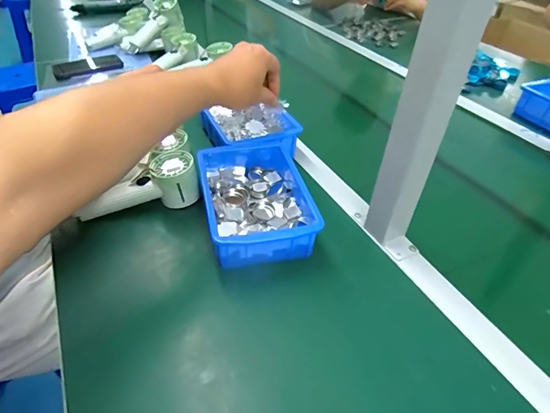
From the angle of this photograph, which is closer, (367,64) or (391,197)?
(391,197)

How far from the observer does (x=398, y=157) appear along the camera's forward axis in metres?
0.44

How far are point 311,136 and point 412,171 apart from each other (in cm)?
136.8

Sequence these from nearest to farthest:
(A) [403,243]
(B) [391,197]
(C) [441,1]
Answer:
(C) [441,1]
(B) [391,197]
(A) [403,243]

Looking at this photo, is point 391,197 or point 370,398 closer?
point 391,197

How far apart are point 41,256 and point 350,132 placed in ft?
4.13

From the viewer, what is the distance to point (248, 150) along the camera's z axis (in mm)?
600

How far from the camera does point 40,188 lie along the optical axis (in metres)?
0.28

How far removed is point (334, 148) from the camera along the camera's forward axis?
163.3cm

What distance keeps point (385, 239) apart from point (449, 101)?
0.631 feet

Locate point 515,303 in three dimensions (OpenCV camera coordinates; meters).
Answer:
(0.625, 0.253, 1.019)

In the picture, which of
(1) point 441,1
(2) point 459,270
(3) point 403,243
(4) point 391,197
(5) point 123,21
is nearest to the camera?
(1) point 441,1

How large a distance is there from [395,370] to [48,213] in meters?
0.48

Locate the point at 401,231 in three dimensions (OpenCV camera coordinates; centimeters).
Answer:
(16.8, 3.3, 51.5)

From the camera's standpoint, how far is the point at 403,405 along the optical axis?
515mm

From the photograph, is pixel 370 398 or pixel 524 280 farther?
pixel 524 280

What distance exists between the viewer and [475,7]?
32.8 cm

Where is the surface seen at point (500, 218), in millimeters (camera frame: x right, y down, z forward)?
(518, 28, 899)

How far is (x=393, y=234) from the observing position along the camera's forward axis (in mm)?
512

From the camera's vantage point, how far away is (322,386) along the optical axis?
1.813ft

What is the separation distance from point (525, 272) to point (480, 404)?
0.63 m

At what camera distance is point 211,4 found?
2.23 metres

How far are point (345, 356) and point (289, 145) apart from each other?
0.34 meters
